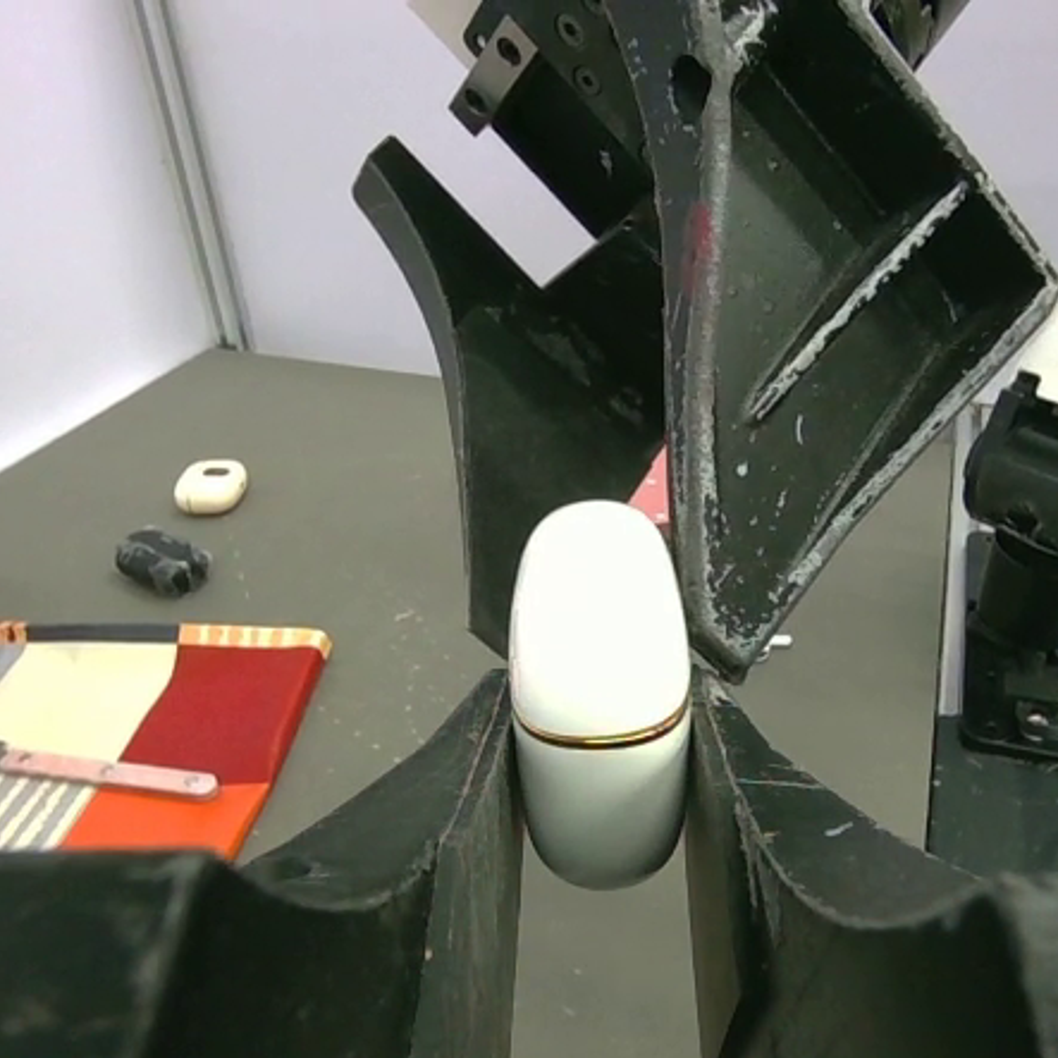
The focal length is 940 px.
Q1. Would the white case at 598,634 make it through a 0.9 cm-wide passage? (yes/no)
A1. no

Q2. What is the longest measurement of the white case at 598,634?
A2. 5.3 cm

